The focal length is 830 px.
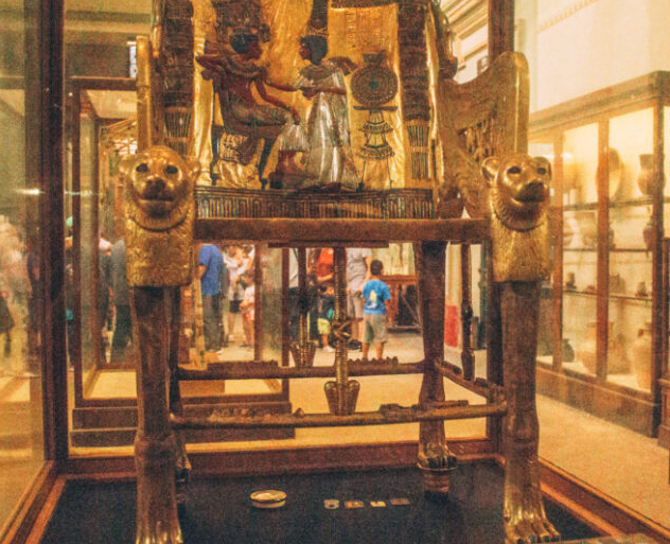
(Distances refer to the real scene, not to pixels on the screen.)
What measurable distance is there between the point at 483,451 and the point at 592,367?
2.06 ft

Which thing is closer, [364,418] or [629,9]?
[364,418]

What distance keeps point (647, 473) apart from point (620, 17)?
4.73 feet

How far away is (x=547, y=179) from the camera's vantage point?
2.02m

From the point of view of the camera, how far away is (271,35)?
8.74 ft

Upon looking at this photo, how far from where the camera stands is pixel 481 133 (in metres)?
2.41

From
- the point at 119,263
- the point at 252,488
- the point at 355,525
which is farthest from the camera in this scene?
the point at 119,263

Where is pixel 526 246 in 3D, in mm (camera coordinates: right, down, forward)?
(478, -64, 2036)

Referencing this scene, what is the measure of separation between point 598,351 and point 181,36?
1803mm

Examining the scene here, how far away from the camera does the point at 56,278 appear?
3.17m

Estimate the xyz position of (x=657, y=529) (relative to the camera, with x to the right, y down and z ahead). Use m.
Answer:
(0.90, 0.72, 2.21)

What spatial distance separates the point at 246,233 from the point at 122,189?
12.1 inches

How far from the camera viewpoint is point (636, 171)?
2.96 meters

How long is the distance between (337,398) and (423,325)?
67 cm

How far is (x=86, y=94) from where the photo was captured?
349cm

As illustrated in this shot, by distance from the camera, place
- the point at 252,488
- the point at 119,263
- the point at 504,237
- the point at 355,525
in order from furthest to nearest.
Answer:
the point at 119,263
the point at 252,488
the point at 355,525
the point at 504,237

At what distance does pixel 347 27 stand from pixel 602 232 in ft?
4.28

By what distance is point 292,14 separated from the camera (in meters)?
2.70

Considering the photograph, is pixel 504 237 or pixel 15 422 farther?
pixel 15 422

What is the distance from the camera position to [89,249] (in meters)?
3.68

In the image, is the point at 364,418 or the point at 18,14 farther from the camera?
the point at 18,14

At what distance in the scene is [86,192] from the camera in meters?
3.77

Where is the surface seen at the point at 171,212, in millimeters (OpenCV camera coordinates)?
(-375, -136, 1967)
